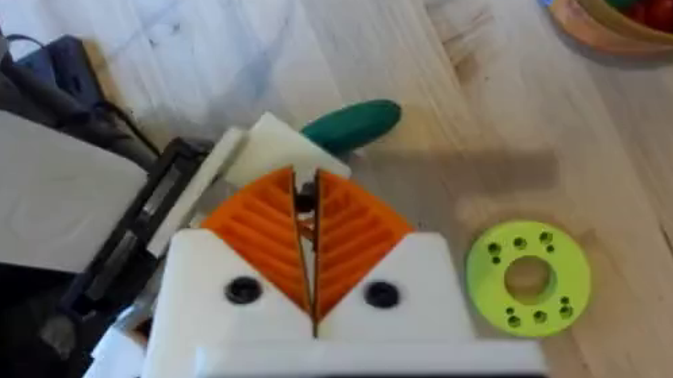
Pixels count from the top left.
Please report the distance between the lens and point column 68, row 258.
~21.1 centimeters.

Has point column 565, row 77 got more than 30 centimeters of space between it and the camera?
Yep.

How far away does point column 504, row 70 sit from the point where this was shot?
~39.8 centimeters.

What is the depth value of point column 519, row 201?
~40.3 centimeters.

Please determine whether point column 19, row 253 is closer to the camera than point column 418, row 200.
Yep.

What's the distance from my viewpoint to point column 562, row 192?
~39.9 centimeters.

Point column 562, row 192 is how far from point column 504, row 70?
~10.6 centimeters.

